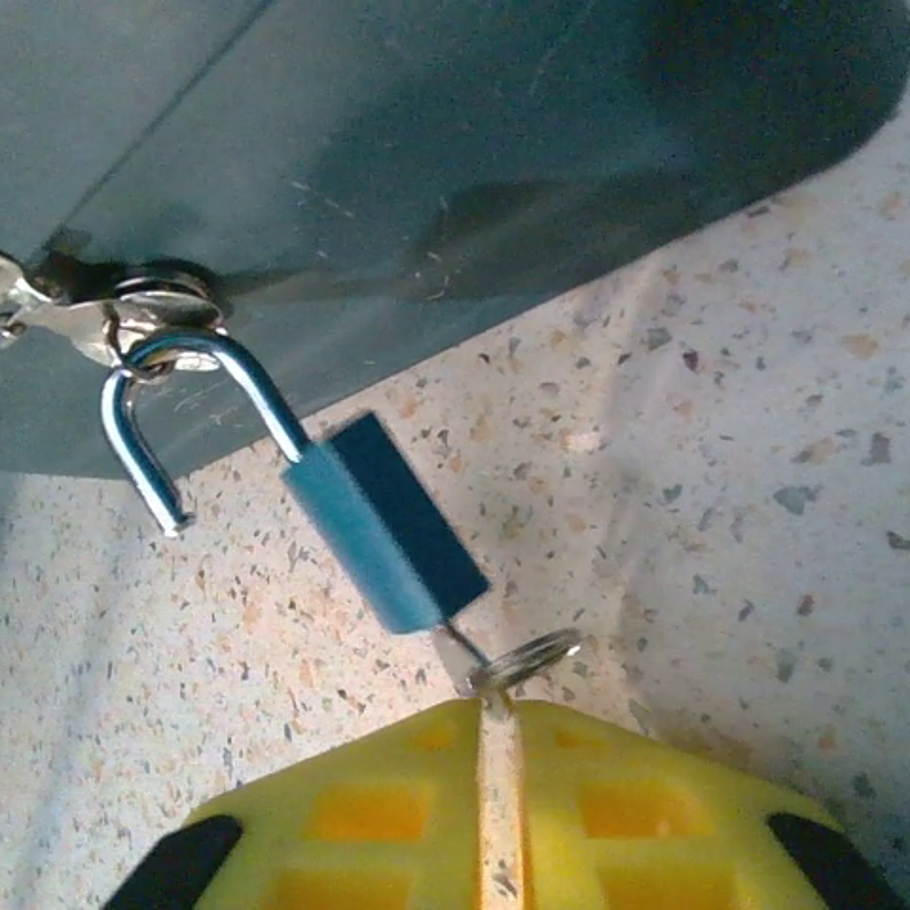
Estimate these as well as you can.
left/right + up/down from the gripper axis to the padlock at (353, 482)
Give it in mm. Just the number. Count right and down as positive.
(-16, -35)
How far does the padlock at (353, 482) lie from the point of view of this shot, in mm? Just the number.
79
